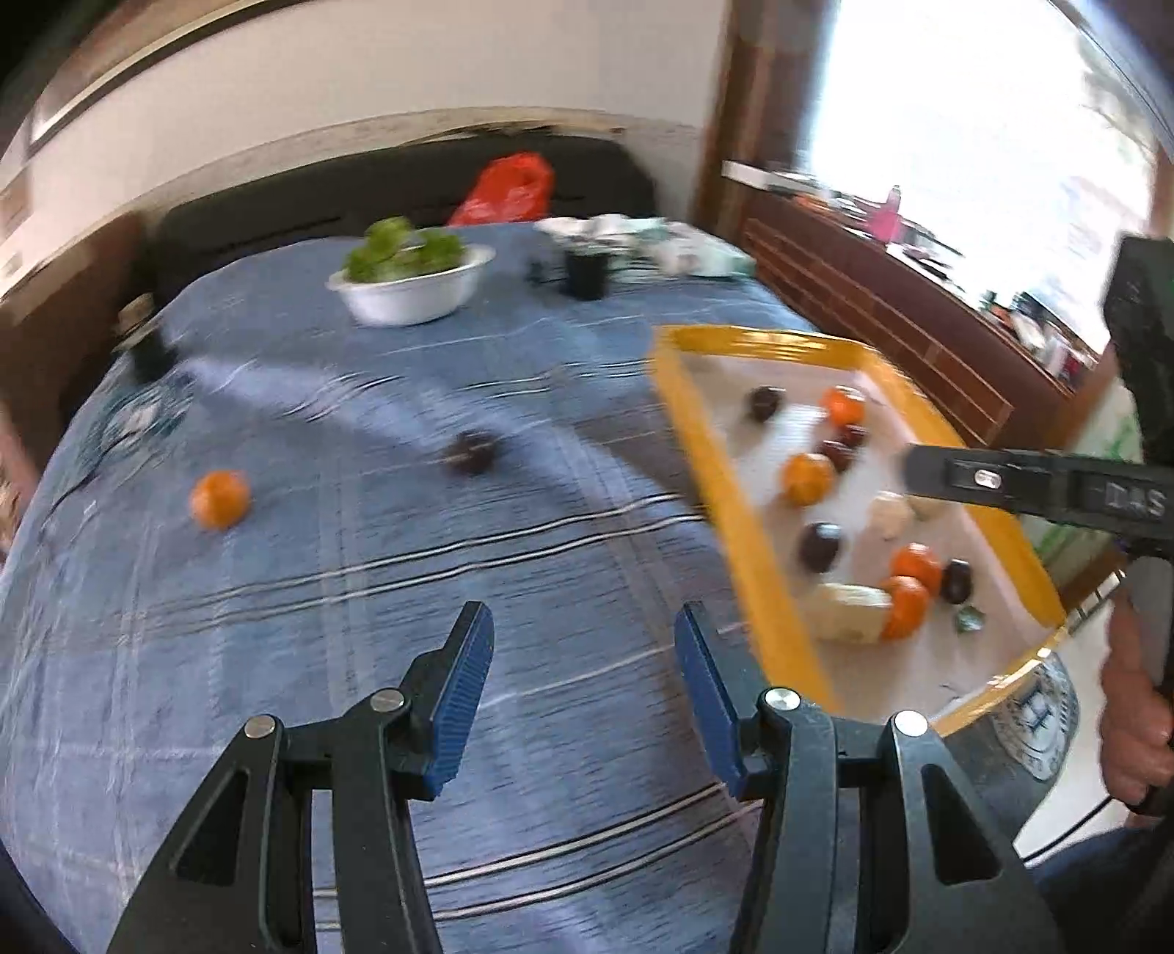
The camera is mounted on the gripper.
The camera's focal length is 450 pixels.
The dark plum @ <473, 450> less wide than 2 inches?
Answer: Yes
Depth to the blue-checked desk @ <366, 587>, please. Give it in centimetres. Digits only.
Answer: 20.8
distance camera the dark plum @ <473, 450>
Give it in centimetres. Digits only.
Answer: 25.7
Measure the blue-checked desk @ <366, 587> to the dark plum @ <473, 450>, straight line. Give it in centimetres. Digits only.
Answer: 10.0
